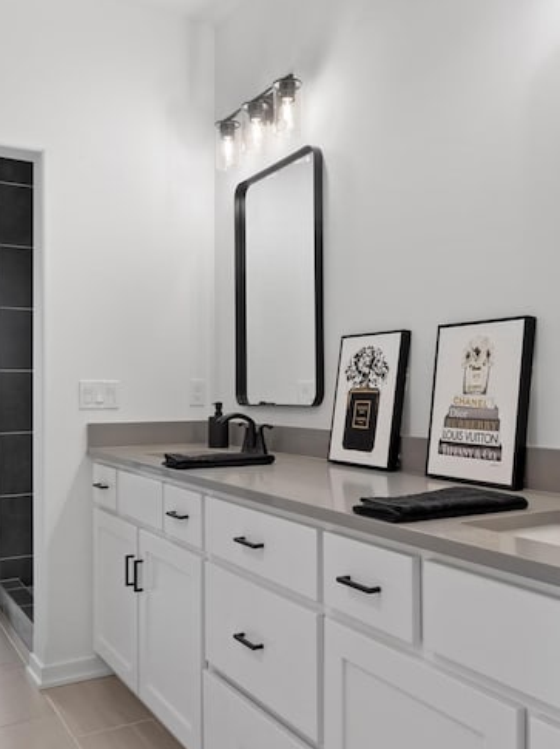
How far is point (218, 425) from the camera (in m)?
2.984
